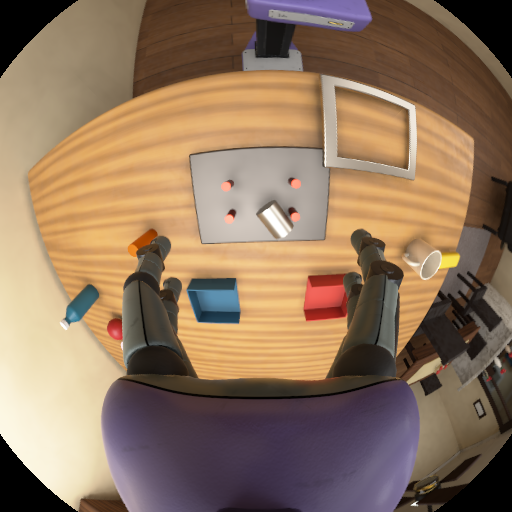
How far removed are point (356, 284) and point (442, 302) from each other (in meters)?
2.177

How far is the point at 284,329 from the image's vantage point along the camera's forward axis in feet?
1.844

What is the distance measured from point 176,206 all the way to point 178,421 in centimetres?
41.9

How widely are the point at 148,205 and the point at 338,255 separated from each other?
18.58 inches

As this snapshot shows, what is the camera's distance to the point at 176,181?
355mm

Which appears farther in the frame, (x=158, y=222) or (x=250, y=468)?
(x=158, y=222)

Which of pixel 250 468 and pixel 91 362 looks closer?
pixel 250 468

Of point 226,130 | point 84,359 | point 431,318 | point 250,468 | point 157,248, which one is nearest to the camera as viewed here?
point 250,468

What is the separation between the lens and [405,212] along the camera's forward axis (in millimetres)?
368

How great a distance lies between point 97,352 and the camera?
0.700 metres

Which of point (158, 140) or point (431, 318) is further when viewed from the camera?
point (431, 318)

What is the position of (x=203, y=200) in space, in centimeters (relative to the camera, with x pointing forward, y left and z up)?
(36.2, 10.7, 11.3)

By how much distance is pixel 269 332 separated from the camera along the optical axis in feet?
1.870

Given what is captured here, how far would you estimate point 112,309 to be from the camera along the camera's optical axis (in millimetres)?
564

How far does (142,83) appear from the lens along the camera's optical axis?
803 mm

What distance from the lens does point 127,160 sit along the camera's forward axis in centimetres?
32.5

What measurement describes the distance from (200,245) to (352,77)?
5.081 ft

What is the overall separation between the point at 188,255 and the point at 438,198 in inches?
28.04

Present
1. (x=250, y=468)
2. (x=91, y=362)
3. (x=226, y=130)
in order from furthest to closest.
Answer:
(x=91, y=362) → (x=226, y=130) → (x=250, y=468)

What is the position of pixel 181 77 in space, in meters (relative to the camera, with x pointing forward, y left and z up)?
(0.823, 0.527, 1.263)

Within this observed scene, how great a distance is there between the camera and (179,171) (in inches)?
13.59

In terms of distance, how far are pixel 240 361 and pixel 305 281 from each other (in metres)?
0.447

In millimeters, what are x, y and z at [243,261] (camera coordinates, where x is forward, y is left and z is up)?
(445, 30, -13)
